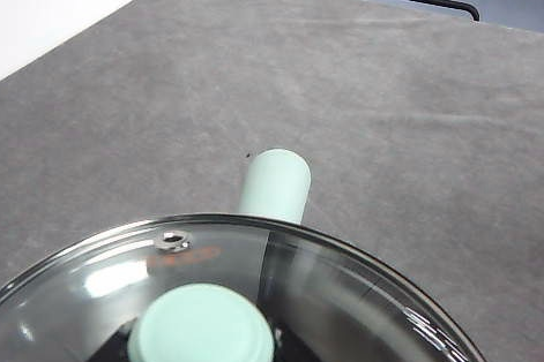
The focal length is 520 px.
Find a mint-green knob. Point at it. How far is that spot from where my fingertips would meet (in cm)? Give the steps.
Where the fingertips would meet: at (205, 338), depth ≈ 12.3 cm
Mint-green knob: at (201, 341), depth ≈ 10.8 cm
Ahead = object depth - fingertip depth = 10.8 - 12.3 = -1.5 cm
Right of the fingertips ≈ -0.1 cm
Down from the fingertips ≈ -0.3 cm
Total distance = sqrt(ahead^2 + right^2 + down^2) = sqrt((-1.5)^2 + (-0.1)^2 + (-0.3)^2) = 1.5 cm
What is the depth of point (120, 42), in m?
0.62
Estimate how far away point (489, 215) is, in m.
0.40
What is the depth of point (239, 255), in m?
0.19
